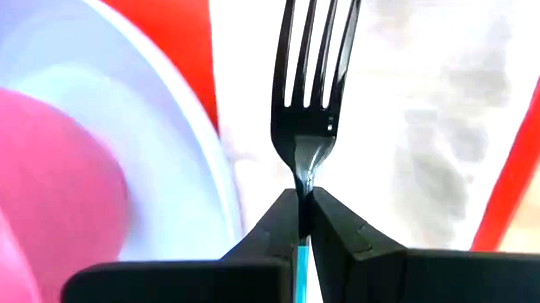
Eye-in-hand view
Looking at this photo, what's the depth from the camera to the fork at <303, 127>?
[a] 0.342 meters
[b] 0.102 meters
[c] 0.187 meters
b
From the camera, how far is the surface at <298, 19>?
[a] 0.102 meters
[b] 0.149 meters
a
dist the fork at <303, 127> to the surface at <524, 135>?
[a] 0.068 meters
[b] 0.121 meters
a
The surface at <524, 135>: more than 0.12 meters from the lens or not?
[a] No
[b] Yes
a
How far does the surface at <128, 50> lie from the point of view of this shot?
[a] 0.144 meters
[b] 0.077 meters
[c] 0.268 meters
a
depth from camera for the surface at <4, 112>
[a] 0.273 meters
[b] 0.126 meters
b
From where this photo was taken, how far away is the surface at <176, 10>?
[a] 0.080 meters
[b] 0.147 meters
b
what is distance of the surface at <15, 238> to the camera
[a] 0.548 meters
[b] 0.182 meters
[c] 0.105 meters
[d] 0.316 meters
c
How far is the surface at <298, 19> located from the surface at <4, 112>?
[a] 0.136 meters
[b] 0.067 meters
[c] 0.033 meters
a
